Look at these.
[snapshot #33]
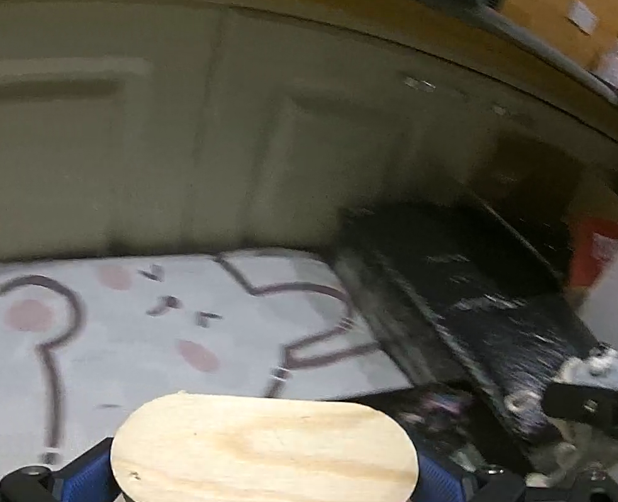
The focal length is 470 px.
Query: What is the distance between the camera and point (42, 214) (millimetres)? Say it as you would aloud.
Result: four hundred thirty-one millimetres
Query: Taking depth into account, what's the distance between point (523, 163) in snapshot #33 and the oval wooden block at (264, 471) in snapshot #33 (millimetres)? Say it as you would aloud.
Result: seven hundred forty millimetres
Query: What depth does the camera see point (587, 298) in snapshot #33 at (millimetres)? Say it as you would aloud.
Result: six hundred four millimetres
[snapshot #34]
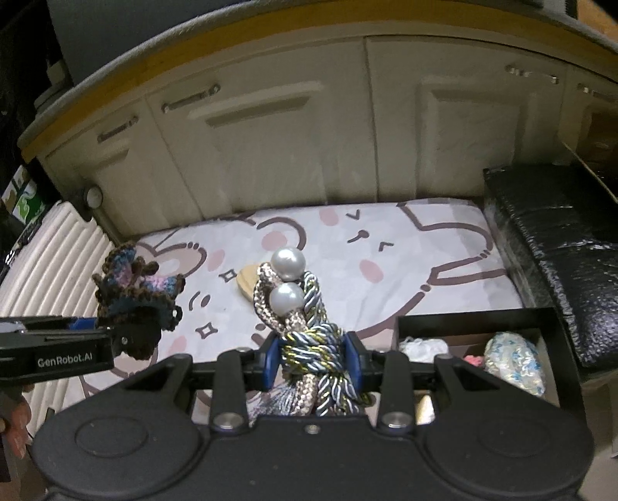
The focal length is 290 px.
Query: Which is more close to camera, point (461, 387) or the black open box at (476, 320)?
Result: point (461, 387)
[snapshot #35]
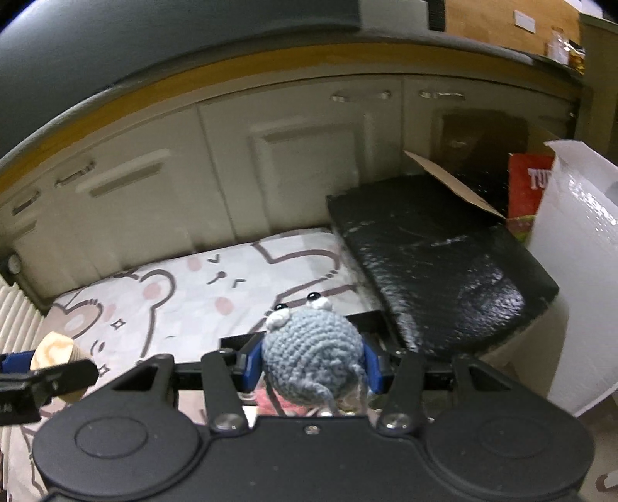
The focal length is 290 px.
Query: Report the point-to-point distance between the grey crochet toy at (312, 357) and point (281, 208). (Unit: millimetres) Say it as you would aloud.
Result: four hundred sixty-four millimetres
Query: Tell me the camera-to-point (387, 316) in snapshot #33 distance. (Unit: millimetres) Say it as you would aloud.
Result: five hundred eleven millimetres
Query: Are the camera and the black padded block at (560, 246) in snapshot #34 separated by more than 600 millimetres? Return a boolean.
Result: false
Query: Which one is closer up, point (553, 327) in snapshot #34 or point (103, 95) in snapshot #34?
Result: point (553, 327) in snapshot #34
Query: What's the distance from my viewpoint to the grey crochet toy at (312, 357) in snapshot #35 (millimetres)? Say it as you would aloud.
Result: one hundred six millimetres
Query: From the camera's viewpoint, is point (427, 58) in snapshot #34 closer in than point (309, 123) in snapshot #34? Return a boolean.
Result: true
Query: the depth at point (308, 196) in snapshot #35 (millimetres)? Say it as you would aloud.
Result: five hundred thirty-six millimetres
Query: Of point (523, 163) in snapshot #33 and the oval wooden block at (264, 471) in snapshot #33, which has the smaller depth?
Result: the oval wooden block at (264, 471) in snapshot #33
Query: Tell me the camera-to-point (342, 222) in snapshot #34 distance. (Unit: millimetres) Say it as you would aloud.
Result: four hundred seventy-five millimetres
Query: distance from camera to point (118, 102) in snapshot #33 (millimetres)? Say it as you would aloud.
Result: four hundred four millimetres
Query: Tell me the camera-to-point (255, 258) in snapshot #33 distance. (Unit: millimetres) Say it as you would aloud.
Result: five hundred seventy-four millimetres
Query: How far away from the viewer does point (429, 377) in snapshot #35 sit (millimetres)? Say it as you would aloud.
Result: eighty-two millimetres
